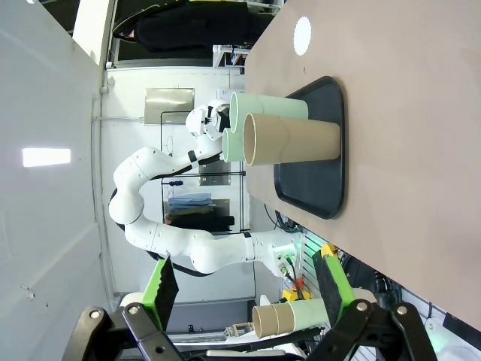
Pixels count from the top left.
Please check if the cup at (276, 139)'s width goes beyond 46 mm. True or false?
True.
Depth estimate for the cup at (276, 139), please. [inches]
About 16 in.
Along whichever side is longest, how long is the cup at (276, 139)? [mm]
About 168 mm.
